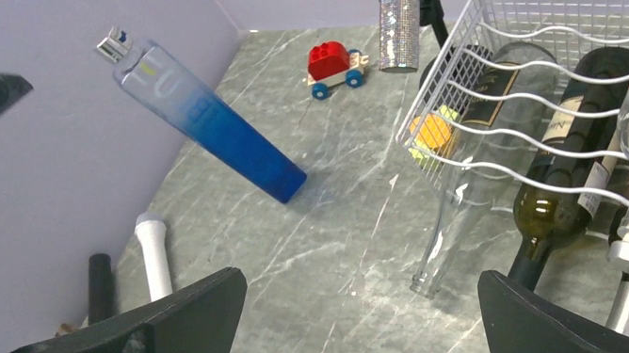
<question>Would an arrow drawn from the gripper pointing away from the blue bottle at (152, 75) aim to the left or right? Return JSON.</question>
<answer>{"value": "right"}</answer>
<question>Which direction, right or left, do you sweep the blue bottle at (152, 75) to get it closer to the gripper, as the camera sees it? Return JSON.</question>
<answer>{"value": "right"}</answer>
